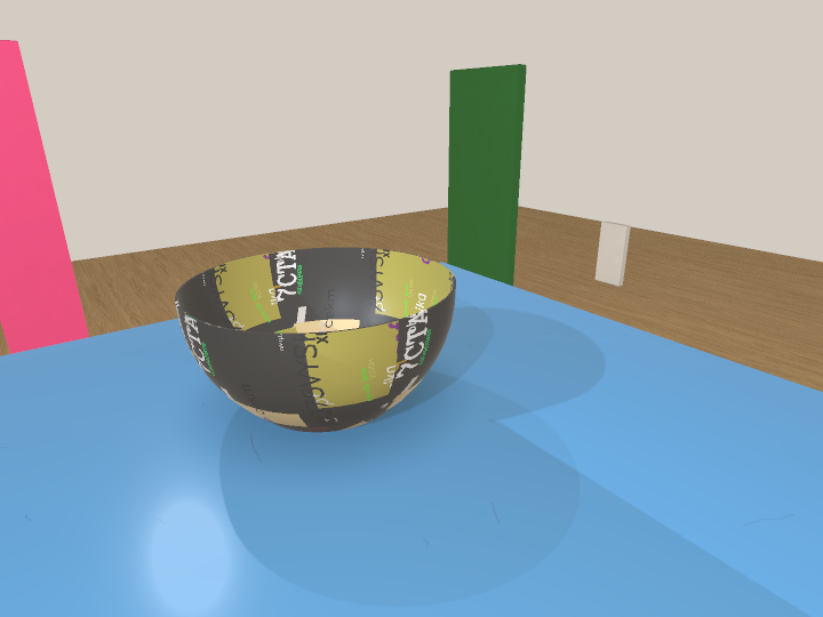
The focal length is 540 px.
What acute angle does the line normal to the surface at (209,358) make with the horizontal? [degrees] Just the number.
11

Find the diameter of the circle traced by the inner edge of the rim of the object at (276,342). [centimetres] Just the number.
16.4

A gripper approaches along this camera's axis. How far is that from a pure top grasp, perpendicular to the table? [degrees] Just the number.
69

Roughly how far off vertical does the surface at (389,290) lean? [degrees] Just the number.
16

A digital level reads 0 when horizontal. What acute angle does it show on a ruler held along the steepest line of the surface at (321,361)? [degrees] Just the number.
82

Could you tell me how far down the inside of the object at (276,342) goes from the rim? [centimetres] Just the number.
7.7

